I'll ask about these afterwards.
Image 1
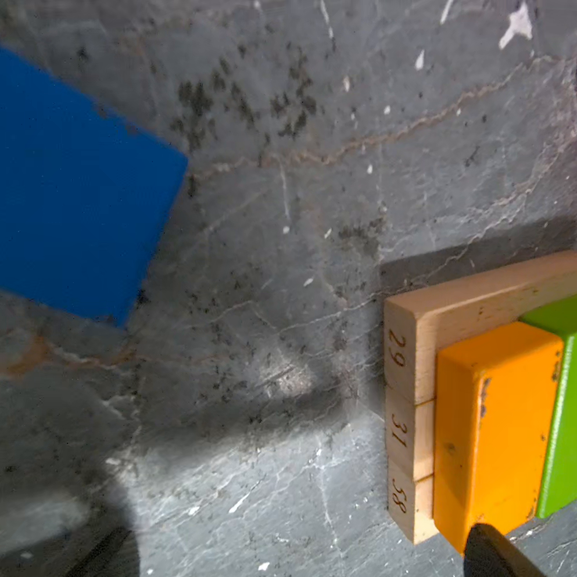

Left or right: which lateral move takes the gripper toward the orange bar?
Right.
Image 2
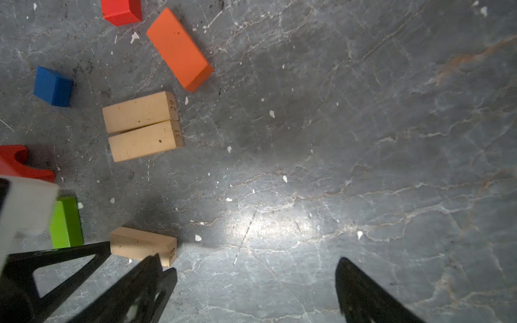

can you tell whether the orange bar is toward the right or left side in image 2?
Left.
